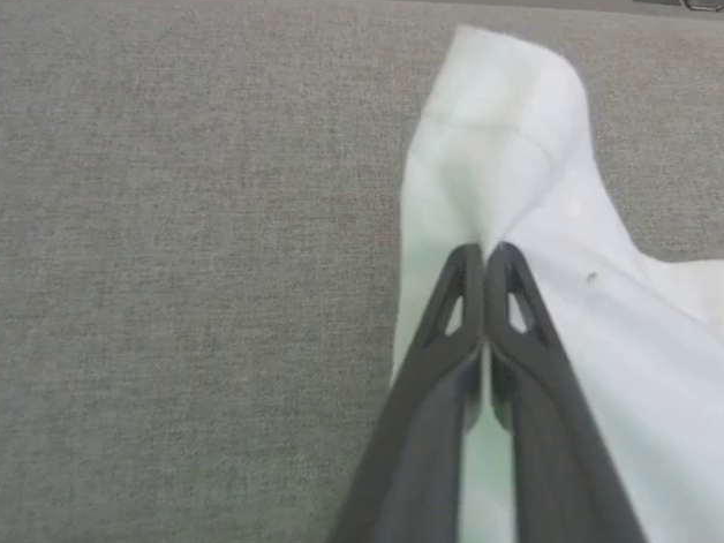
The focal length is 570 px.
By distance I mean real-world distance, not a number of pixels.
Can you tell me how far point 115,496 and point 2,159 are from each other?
0.331ft

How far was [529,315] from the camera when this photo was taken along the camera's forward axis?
91 mm

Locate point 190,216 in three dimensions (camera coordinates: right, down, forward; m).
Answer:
(-0.047, -0.016, 0.168)

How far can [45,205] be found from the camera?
0.17 m

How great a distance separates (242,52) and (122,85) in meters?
0.04

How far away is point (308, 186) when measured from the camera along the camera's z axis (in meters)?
0.17

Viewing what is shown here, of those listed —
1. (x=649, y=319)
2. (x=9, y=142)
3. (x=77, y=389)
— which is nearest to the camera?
(x=649, y=319)

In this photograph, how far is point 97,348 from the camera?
154 mm

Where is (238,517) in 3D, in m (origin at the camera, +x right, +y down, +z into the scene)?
(-0.028, 0.056, 0.140)

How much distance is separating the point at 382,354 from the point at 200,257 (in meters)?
0.06

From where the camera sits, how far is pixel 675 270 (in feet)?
0.50

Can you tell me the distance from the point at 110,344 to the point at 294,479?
5.7 cm

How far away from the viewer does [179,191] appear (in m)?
0.17

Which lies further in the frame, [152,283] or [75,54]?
[75,54]

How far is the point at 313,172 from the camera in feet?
0.57

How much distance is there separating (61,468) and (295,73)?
0.425 ft

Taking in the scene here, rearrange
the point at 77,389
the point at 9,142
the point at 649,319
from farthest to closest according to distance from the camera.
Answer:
the point at 9,142 > the point at 77,389 > the point at 649,319

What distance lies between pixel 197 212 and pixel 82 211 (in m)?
0.03

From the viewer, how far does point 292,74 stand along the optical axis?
7.54 inches

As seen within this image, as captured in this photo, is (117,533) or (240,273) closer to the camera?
(117,533)

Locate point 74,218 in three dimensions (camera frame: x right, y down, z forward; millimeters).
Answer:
(-78, -15, 168)

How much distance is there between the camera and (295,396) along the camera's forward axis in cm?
14.9

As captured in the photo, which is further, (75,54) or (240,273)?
(75,54)
